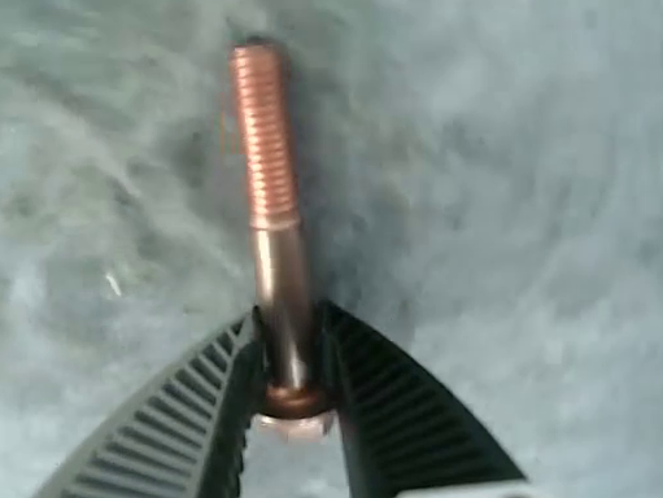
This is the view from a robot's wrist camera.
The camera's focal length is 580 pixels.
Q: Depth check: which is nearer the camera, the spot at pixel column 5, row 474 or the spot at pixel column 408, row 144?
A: The spot at pixel column 408, row 144.
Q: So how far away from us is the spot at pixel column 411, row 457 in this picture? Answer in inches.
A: 3.5 inches.
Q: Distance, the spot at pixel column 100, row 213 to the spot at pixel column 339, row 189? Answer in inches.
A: 1.7 inches.
